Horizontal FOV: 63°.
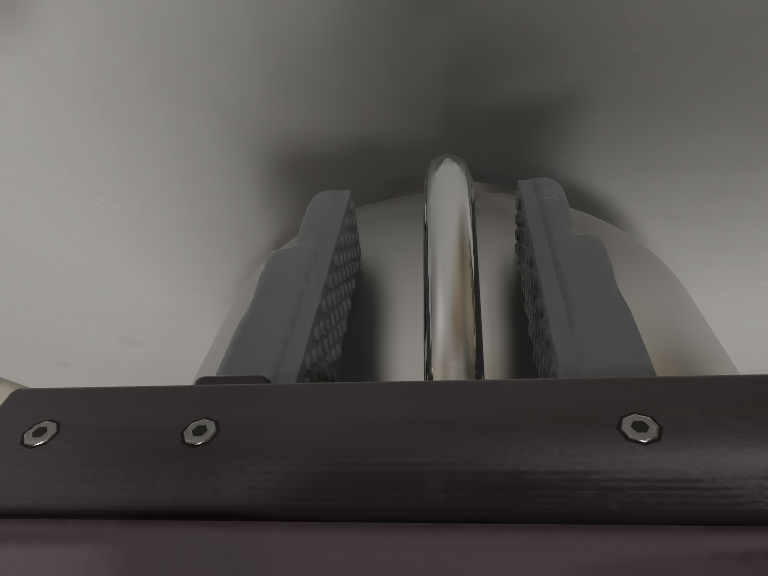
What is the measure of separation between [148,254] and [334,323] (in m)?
0.189

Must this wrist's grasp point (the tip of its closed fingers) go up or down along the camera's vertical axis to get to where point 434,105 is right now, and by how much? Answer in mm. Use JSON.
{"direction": "up", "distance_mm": 43}

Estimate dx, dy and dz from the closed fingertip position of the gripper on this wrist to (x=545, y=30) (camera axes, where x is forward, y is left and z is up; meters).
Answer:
(0.022, -0.034, 0.058)

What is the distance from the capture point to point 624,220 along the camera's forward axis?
0.257 meters

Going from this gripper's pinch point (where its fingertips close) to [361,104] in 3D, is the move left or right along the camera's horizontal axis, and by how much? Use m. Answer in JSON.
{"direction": "left", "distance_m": 0.021}

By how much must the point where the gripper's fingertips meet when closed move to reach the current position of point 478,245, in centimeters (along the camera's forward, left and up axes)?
(0.3, -1.2, -0.7)

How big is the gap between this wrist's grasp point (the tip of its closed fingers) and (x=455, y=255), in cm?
5.3

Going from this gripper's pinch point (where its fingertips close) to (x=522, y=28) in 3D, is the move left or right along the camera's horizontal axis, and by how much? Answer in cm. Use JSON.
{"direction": "right", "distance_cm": 2.7}

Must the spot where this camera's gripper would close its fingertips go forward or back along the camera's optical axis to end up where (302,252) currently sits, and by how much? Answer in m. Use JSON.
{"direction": "back", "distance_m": 0.029}

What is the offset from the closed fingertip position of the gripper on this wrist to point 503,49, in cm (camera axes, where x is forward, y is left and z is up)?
(2.8, -2.3, 5.5)

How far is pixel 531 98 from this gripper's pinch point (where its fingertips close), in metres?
0.071

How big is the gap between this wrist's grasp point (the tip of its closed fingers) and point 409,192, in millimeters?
78

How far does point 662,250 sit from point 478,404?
0.753 ft

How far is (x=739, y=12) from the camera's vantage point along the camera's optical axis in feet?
0.583

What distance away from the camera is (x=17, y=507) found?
6.9 centimetres

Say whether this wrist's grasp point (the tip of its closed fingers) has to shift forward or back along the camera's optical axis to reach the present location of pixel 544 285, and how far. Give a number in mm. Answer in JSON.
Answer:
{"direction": "back", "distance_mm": 47}

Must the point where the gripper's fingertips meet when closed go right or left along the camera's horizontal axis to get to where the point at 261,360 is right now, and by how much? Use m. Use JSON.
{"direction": "left", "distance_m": 0.034}

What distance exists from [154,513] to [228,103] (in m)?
0.171

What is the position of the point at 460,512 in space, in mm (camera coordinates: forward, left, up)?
(63, -8, -22)

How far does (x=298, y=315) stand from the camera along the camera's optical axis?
0.380 feet
